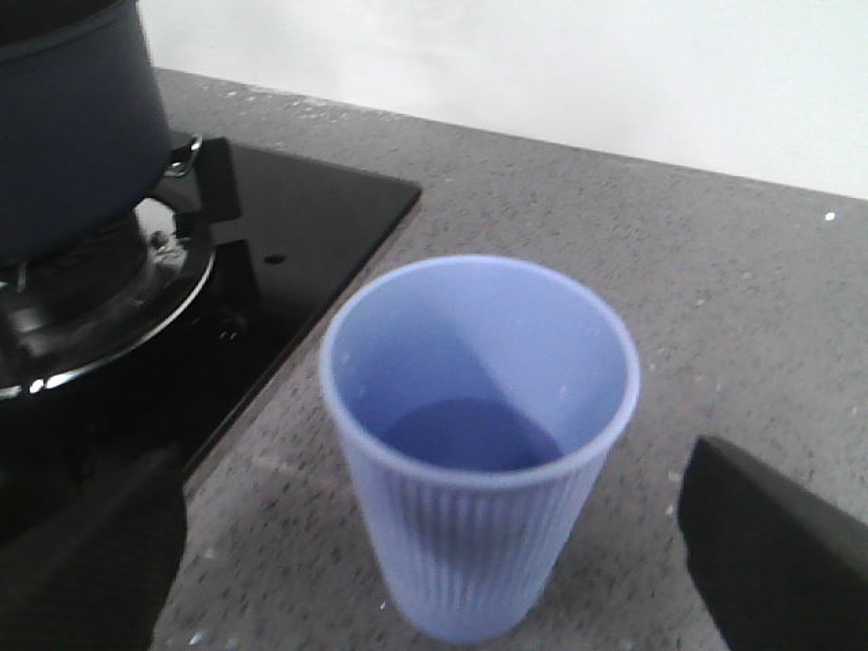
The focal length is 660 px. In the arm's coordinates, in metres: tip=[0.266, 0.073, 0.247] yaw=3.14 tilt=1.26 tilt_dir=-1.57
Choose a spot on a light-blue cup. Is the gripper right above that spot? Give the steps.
Light-blue cup: pixel (480, 373)
Spot straight below the gripper: below the picture
Error right in the picture ≈ 0.014 m
Error up in the picture ≈ 0.092 m
Picture right, in the arm's axes = (cos(yaw), sin(yaw)) = (cos(3.14), sin(3.14)) = (-1.000, 0.002)
Picture up, in the arm's axes = (-sin(yaw), cos(yaw)) = (-0.002, -1.000)
Move = error right * picture right + error up * picture up = 0.014 * (-1.000, 0.002) + 0.092 * (-0.002, -1.000) = (-0.014, -0.092) m
New position = tip + move = (0.266, 0.073) + (-0.014, -0.092) = (0.252, -0.019) m
Length of the move = sqrt((-0.014)^2 + (-0.092)^2) = 0.093 m
Lined up (within 0.02 m)? 0.093 >= 0.02, so no
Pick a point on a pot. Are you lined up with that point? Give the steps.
Pot: pixel (86, 145)
Spot straight below the gripper: below the picture
Error right in the picture ≈ -0.134 m
Error up in the picture ≈ 0.175 m
Picture right, in the arm's axes = (cos(yaw), sin(yaw)) = (cos(3.14), sin(3.14)) = (-1.000, 0.002)
Picture up, in the arm's axes = (-sin(yaw), cos(yaw)) = (-0.002, -1.000)
Move = error right * picture right + error up * picture up = -0.134 * (-1.000, 0.002) + 0.175 * (-0.002, -1.000) = (0.134, -0.175) m
New position = tip + move = (0.266, 0.073) + (0.134, -0.175) = (0.400, -0.102) m
Length of the move = sqrt(0.134^2 + (-0.175)^2) = 0.220 m
Lined up (within 0.02 m)? 0.220 >= 0.02, so no
